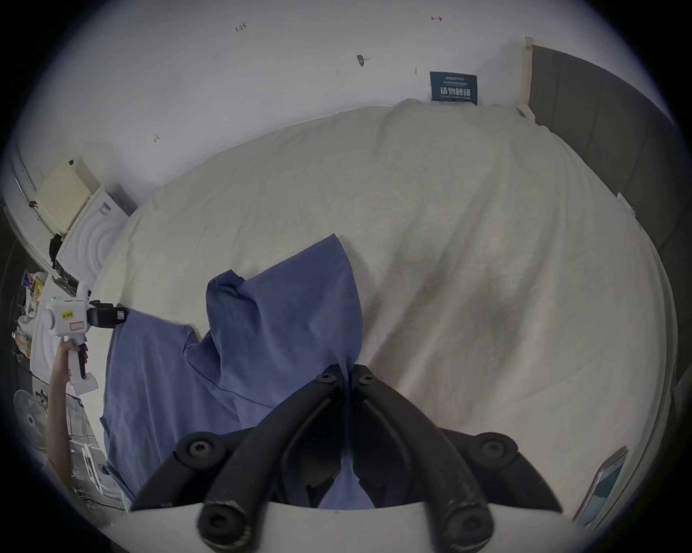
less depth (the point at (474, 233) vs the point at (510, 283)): the point at (510, 283)
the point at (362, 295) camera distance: 7.3 inches
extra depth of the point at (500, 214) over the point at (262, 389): 1.2 inches
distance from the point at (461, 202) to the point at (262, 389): 11.4 inches
